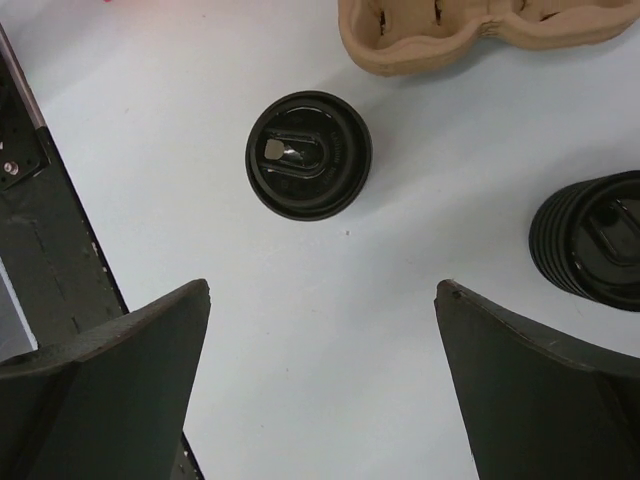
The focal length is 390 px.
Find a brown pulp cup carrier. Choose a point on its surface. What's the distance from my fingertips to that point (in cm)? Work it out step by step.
Where the fingertips would meet: at (321, 286), depth ≈ 14.9 cm
Brown pulp cup carrier: at (572, 22), depth ≈ 25.8 cm
Forward = object depth − fingertip depth = 25.8 − 14.9 = 10.9 cm
Right of the fingertips ≈ 16.7 cm
Down from the fingertips ≈ -16.3 cm
Straight-line distance = √(forward² + right² + down²) = √(10.9² + 16.7² + (-16.3)²) = 25.8 cm
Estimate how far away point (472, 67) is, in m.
0.331
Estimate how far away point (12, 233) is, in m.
0.439
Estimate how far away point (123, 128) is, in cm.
40.8
